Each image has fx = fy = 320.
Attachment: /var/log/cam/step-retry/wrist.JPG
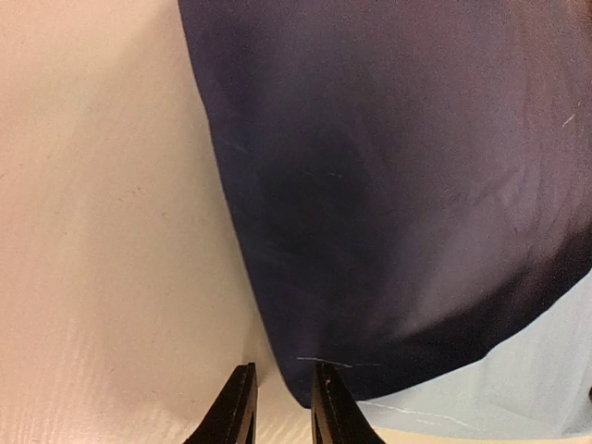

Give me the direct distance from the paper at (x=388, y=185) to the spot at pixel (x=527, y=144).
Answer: 9 cm
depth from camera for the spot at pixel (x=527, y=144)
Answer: 12 cm
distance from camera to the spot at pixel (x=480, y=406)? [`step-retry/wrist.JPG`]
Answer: 13 cm
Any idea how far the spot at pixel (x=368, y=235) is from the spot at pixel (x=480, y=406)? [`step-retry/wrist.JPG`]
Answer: 13 cm
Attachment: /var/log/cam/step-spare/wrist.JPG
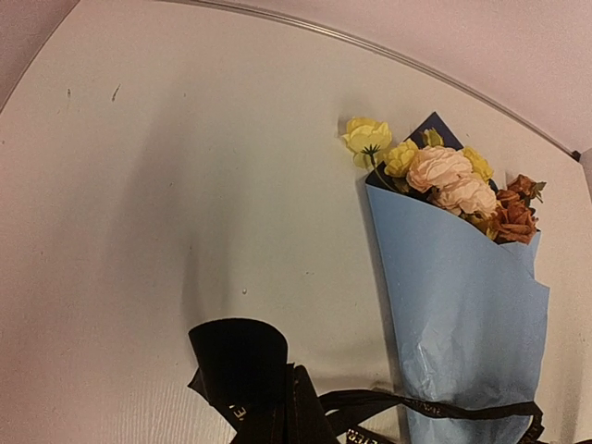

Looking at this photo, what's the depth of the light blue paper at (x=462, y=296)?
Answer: 26 cm
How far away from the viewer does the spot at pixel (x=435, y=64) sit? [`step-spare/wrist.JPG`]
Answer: 47 cm
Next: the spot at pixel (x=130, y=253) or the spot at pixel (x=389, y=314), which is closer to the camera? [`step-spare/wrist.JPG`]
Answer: the spot at pixel (x=130, y=253)
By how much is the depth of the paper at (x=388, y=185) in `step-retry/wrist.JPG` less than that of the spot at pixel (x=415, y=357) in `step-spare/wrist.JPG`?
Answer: 15 cm
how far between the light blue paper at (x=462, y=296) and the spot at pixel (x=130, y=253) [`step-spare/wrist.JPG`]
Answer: 31 cm
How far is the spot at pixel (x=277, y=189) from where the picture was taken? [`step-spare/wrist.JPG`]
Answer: 31 cm
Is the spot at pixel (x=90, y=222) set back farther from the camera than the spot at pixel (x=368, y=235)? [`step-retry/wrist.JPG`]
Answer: nope
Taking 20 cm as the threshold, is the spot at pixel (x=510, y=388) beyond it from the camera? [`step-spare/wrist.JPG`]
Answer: yep
